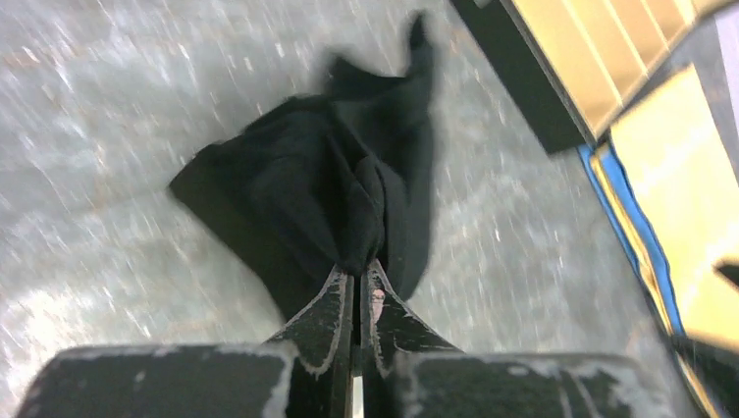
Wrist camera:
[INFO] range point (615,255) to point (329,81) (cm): 34
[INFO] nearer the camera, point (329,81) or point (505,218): point (329,81)
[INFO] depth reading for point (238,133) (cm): 28
